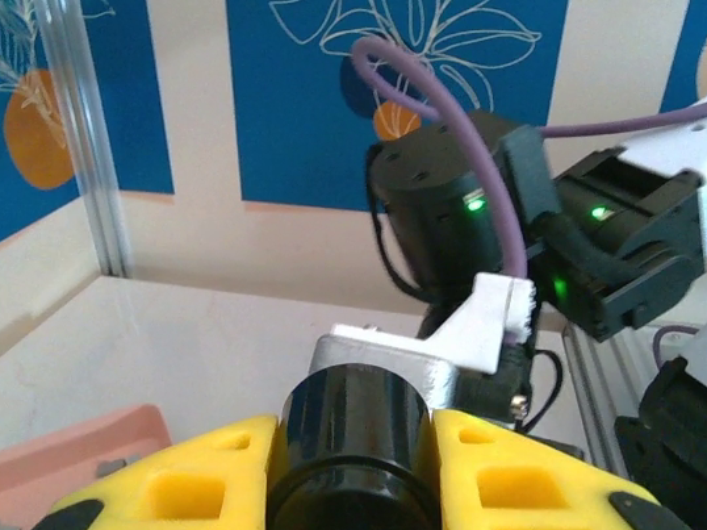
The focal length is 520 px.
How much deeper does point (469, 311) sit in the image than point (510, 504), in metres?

It's 0.077 m farther away.

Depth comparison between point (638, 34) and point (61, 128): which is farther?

Farther: point (61, 128)

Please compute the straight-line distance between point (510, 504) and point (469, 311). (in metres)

Best guess: 0.080 m.

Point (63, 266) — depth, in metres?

Close to 0.769 m.

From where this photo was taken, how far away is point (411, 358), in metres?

About 0.142 m.

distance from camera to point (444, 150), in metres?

The depth is 0.211 m.

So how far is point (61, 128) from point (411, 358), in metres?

0.769 m or so.

